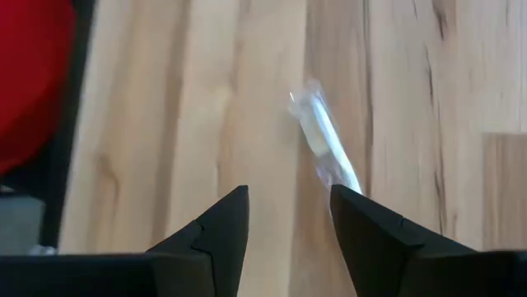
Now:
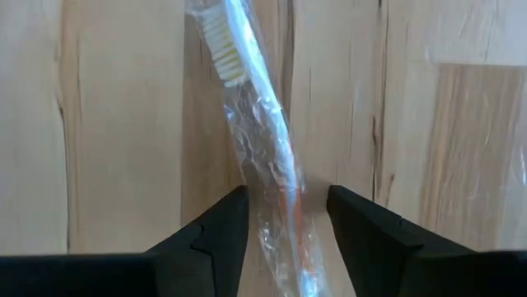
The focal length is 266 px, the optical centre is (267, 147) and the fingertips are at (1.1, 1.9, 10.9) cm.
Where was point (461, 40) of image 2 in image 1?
[498, 114]
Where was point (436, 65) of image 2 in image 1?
[479, 133]
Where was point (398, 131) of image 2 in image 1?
[457, 183]
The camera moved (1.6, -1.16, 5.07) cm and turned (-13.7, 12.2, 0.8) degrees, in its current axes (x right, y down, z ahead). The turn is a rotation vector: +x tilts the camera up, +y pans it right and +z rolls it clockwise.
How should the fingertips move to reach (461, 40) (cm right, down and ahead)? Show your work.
Same point in image 1: (498, 114)
Lens distortion: small
Corrected for the turn = (498, 114) rotated by (13.7, -12.2, -0.8) degrees = (422, 53)
Parallax in x = 422 − 461 = -39 px
Pixels from centre = 422 − 267 = 155 px
Depth = (focal length × move right − pixels from centre × move ahead) / parallax = (266 × 1.6 − 155 × 5.07) / (-39) = (425.6 − 785.85) / (-39) = -360.25 / (-39) = 9.2 cm
Right of the camera = (x − centre x) × depth / focal length = (461 − 267) × 9.2 / 266 = 6.7 cm
Down from the camera = (y − centre y) × depth / focal length = (40 − 147) × 9.2 / 266 = -3.7 cm
From the fingertips = (right, down, depth) − fingertips = (6.7, -3.7, 9.2) − (1.1, 1.9, 10.9) = (5.6, -5.6, -1.7) cm
Would closing now pinch that exact spot? no
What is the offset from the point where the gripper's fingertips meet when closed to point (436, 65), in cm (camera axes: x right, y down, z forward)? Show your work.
Same point in image 1: (479, 133)
Lens distortion: small
Corrected for the turn = (479, 133) rotated by (13.7, -12.2, -0.8) degrees = (404, 71)
Parallax in x = 404 − 436 = -32 px
Pixels from centre = 404 − 267 = 137 px
Depth = (focal length × move right − pixels from centre × move ahead) / parallax = (266 × 1.6 − 137 × 5.07) / (-32) = (425.6 − 694.59) / (-32) = -268.99 / (-32) = 8.4 cm
Right of the camera = (x − centre x) × depth / focal length = (436 − 267) × 8.4 / 266 = 5.3 cm
Down from the camera = (y − centre y) × depth / focal length = (65 − 147) × 8.4 / 266 = -2.6 cm
From the fingertips = (right, down, depth) − fingertips = (5.3, -2.6, 8.4) − (1.1, 1.9, 10.9) = (4.2, -4.5, -2.5) cm
Would closing now pinch that exact spot? no
